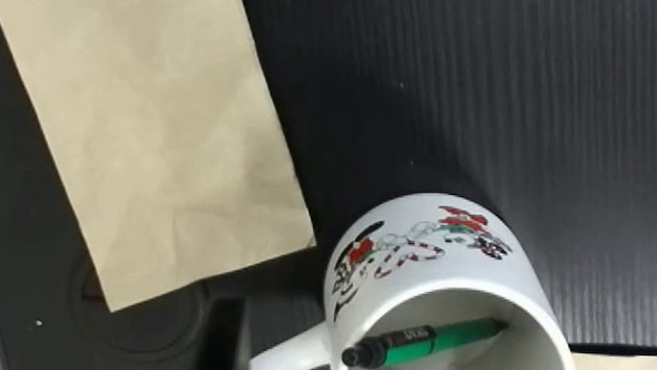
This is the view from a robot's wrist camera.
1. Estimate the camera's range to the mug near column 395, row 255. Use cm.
Roughly 32.4 centimeters
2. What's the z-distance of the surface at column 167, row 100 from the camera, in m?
Roughly 0.372 meters
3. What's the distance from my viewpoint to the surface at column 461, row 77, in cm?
Roughly 37.7 centimeters
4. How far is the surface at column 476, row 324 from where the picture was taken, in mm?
Roughly 366 millimeters
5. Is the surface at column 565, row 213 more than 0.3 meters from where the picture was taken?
Yes
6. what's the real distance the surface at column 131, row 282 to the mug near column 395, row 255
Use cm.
Roughly 13.5 centimeters
